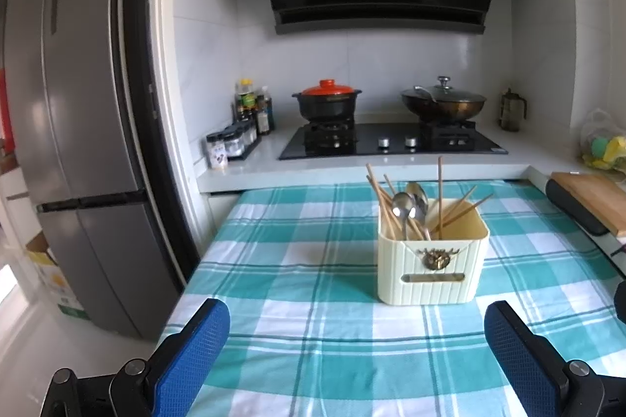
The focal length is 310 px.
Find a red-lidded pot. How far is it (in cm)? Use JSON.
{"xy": [328, 101], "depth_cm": 98.0}
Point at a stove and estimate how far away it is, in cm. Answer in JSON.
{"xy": [342, 137], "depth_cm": 105.6}
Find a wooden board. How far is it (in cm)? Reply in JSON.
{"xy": [610, 206], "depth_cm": 54.7}
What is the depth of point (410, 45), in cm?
118.2
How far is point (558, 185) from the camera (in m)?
0.691
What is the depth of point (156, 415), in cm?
5.5
